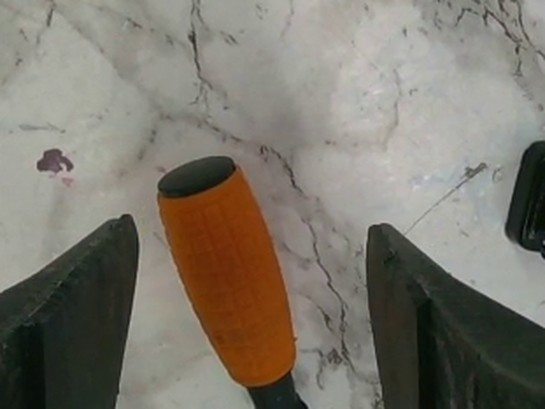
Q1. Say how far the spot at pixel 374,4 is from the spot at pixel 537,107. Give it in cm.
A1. Approximately 6 centimetres.

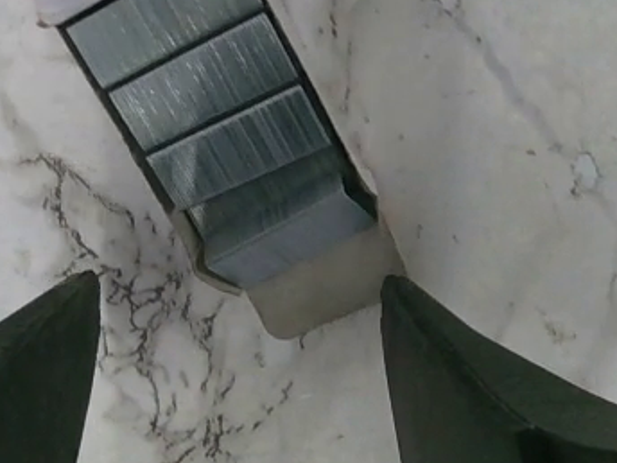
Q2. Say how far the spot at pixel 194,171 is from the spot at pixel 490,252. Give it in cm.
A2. Approximately 6 centimetres.

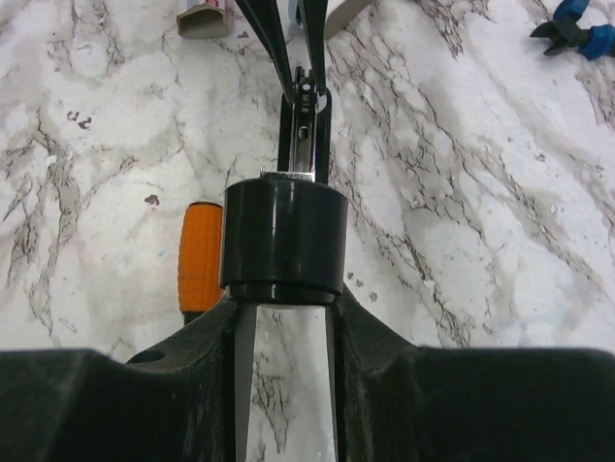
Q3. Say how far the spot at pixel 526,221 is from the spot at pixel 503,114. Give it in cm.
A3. Approximately 9 centimetres.

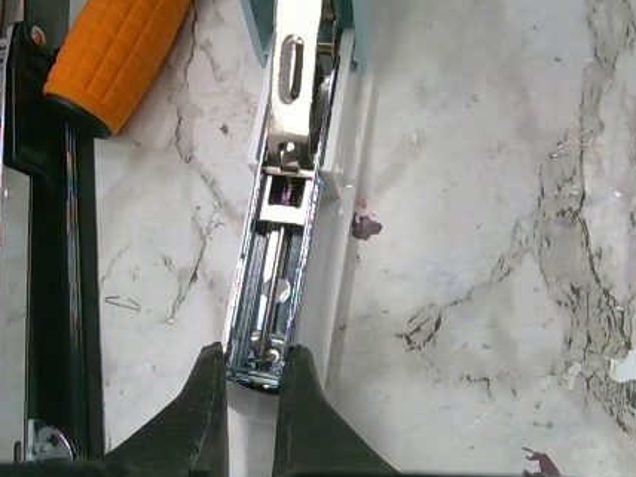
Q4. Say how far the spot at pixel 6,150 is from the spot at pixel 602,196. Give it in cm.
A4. Approximately 16 centimetres.

